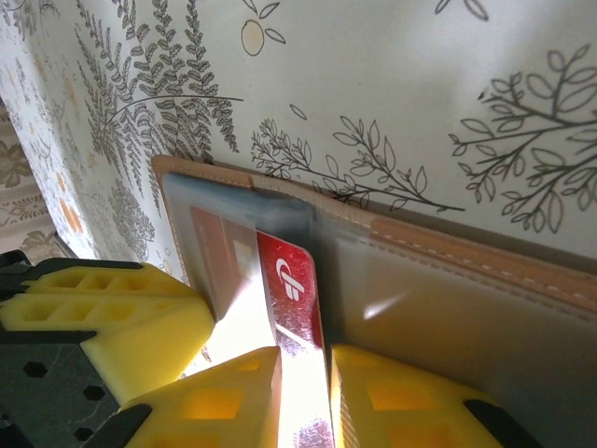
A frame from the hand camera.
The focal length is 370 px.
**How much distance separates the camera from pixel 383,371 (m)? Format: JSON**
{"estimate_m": 0.074}

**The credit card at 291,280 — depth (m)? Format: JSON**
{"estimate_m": 0.088}

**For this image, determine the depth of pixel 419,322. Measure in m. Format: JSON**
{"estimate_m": 0.076}

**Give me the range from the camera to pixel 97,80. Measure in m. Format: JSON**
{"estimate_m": 0.174}

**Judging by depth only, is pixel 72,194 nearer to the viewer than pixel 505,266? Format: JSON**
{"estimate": false}

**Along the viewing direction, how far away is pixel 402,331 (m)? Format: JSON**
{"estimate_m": 0.080}

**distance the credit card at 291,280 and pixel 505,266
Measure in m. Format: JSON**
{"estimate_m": 0.046}

